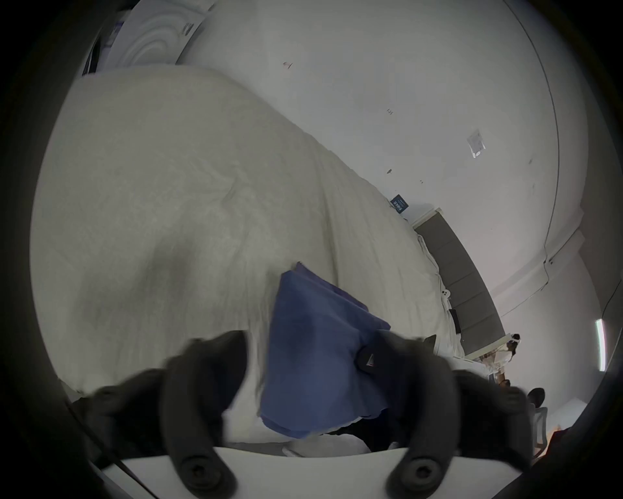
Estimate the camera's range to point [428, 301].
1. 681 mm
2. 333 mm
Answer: 1
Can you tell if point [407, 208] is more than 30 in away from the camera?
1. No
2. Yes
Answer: 2
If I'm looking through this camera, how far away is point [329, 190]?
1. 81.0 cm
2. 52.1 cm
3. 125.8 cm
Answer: 2
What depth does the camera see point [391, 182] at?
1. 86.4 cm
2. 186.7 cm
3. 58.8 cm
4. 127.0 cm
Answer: 4
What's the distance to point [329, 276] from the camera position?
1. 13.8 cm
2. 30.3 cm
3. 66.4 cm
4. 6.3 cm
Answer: 2
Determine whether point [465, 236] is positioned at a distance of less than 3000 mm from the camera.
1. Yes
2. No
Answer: 1
